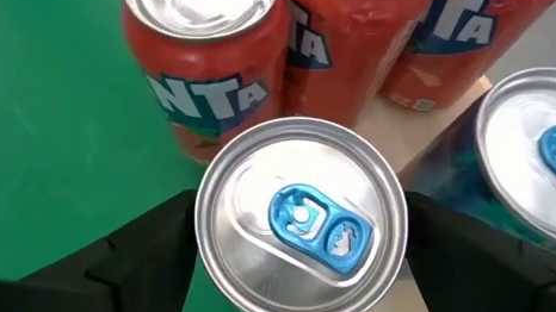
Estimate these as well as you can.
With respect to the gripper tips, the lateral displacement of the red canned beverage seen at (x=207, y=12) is 3.1 centimeters to the left.
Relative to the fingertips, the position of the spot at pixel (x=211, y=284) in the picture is lower.
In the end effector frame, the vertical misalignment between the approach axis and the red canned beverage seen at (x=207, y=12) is 5.0 centimeters up.
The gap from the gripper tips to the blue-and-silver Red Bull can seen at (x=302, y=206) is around 1.4 centimeters.
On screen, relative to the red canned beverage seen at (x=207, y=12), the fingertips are lower.
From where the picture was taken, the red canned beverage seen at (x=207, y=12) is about 13.8 centimeters away.
